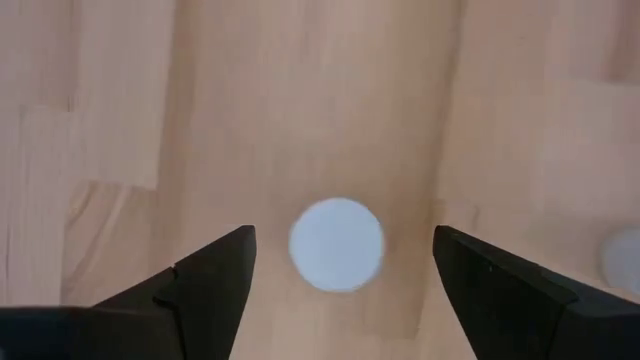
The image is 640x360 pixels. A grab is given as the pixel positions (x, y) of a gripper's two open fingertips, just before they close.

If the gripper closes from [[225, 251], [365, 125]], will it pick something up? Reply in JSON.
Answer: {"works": false, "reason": "misses"}

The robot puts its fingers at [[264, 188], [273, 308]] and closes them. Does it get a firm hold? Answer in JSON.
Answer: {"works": false, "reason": "misses"}

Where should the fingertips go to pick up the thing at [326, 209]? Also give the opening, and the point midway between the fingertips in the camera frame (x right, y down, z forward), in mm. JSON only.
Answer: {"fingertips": [[271, 249], [407, 236]], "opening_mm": 65, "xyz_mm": [10, 29, 153]}

